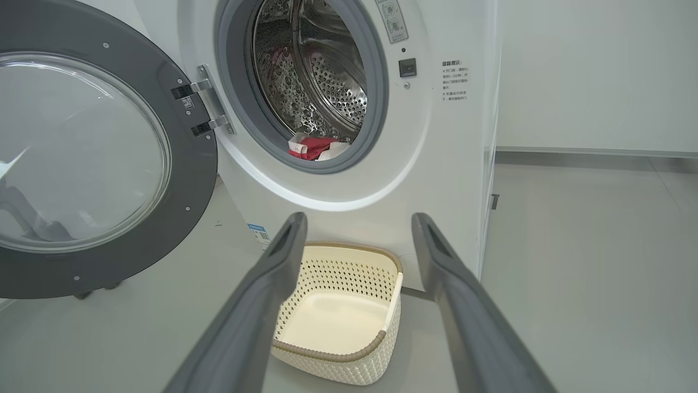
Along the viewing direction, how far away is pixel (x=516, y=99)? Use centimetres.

71.2

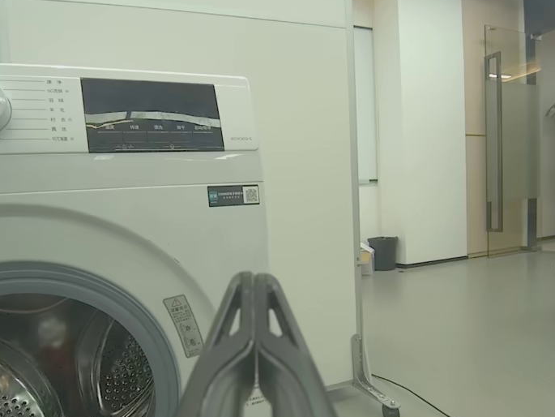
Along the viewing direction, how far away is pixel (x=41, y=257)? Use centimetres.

29.1

